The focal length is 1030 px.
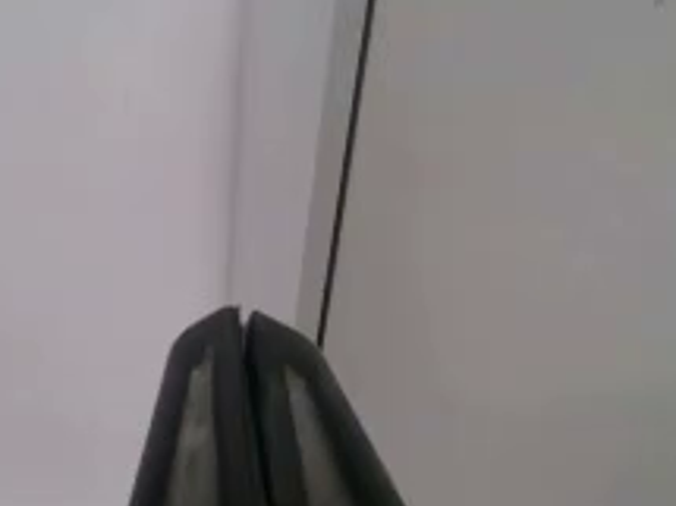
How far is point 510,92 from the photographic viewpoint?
0.297 m

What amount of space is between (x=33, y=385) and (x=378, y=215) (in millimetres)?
449

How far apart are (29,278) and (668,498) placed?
0.391 meters

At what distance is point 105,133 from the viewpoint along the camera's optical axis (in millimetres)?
578

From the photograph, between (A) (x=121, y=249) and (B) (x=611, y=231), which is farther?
(A) (x=121, y=249)

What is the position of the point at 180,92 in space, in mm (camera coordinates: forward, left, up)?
(570, 88, 87)

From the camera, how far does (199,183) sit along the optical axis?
60.8 centimetres

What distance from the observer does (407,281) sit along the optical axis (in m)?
0.335

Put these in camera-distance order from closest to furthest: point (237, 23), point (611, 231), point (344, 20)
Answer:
point (344, 20), point (611, 231), point (237, 23)

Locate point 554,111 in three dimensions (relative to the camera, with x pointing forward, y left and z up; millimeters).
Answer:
(304, -58, 38)

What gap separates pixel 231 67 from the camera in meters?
0.565

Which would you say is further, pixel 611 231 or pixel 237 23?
pixel 237 23

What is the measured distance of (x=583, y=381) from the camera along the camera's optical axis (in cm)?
38.2

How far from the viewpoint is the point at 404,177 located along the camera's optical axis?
1.011 ft

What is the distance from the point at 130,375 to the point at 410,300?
1.309 feet

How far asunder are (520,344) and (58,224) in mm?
343

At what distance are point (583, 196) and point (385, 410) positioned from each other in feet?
0.339

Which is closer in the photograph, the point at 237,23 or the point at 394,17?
the point at 394,17

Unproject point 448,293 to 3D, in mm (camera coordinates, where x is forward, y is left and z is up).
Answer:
(342, -34, -14)

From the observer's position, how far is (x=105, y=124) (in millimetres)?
575

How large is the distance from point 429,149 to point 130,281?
37.8 centimetres

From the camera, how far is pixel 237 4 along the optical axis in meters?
0.541

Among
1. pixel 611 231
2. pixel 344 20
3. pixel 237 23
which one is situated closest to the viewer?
pixel 344 20
